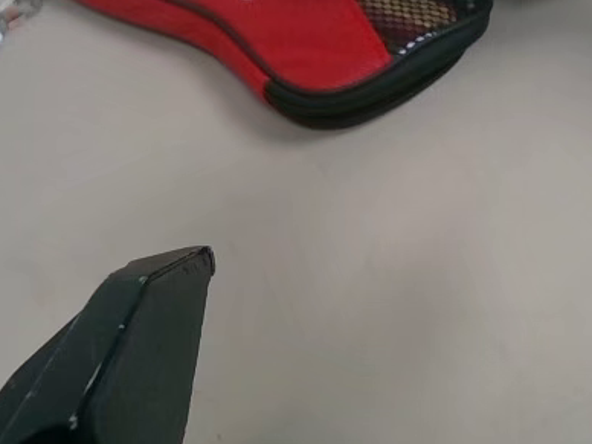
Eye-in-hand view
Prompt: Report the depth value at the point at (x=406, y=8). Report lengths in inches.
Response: 10.0in.

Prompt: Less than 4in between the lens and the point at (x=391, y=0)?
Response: No.

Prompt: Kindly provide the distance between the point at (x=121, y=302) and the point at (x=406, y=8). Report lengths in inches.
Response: 8.5in.

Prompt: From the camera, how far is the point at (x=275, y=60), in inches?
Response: 9.7in.

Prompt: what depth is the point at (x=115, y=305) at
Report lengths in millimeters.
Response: 74mm.

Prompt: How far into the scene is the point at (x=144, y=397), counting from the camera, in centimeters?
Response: 7.4cm.

